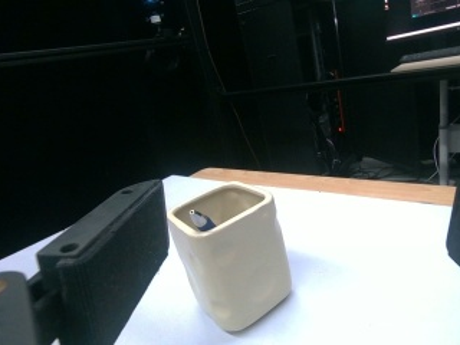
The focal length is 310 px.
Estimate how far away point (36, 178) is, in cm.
108.1
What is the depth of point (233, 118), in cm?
160.0
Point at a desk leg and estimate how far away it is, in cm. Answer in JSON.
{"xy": [443, 125], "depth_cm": 150.9}
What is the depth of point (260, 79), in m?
1.601
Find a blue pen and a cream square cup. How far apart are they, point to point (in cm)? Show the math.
Blue pen: at (201, 220), depth ~ 23.2 cm
Cream square cup: at (233, 258), depth ~ 24.6 cm
Gap across the image ~ 3.8 cm
Depth gap = 24.6 - 23.2 = 1.4 cm
Straight-line distance = sqrt(gap across the image**2 + depth gap**2) = sqrt(3.8**2 + 1.4**2) = 4.0 cm
